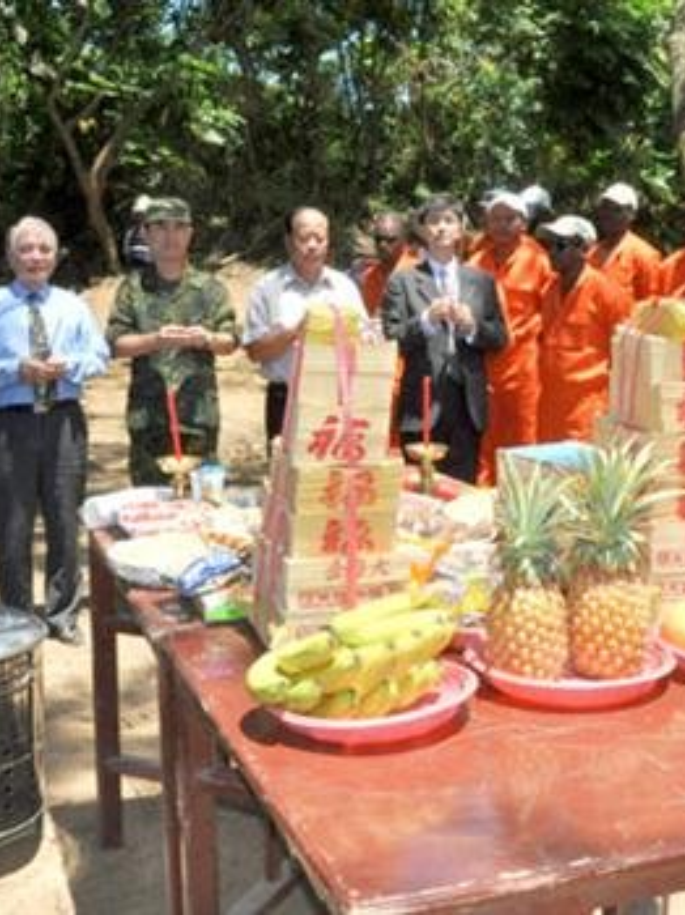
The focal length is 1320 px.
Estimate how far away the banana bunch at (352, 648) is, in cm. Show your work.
Edges: (261, 705), (457, 620)
True size: about 30.4 cm
Size in pixels = sqrt((457 - 261)^2 + (705 - 620)^2) = 214 px
Depth = focal length * true size / size in pixels = 1320 * 30.4 / 214 = 187.5 cm
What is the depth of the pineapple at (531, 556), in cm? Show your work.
Edges: (537, 464), (524, 678)
True size: about 32.8 cm
Size in pixels = sqrt((537 - 524)^2 + (678 - 464)^2) = 214 px
Depth = focal length * true size / size in pixels = 1320 * 32.8 / 214 = 202.3 cm
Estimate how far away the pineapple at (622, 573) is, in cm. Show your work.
Edges: (634, 437), (591, 681)
True size: about 38.0 cm
Size in pixels = sqrt((634 - 591)^2 + (681 - 437)^2) = 248 px
Depth = focal length * true size / size in pixels = 1320 * 38.0 / 248 = 202.3 cm
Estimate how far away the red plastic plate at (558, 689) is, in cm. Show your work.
Edges: (463, 660), (675, 659)
True size: about 32.2 cm
Size in pixels = sqrt((675 - 463)^2 + (660 - 659)^2) = 212 px
Depth = focal length * true size / size in pixels = 1320 * 32.2 / 212 = 200.5 cm
